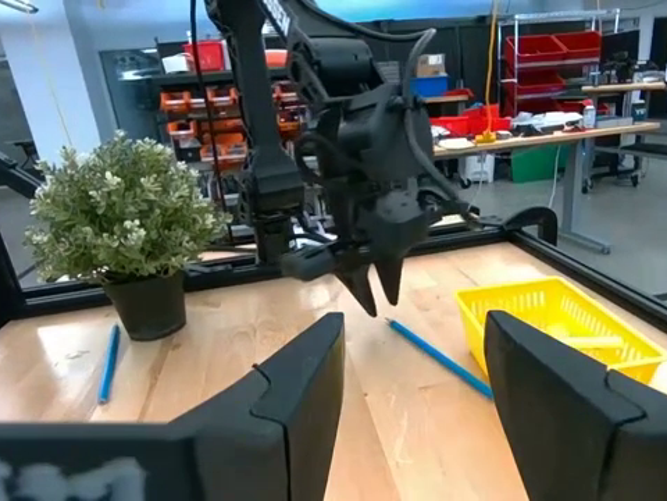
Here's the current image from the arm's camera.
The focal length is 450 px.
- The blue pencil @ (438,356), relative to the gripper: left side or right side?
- I'm going with right.
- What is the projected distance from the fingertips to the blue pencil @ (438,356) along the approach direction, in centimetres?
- Approximately 27.0 cm.
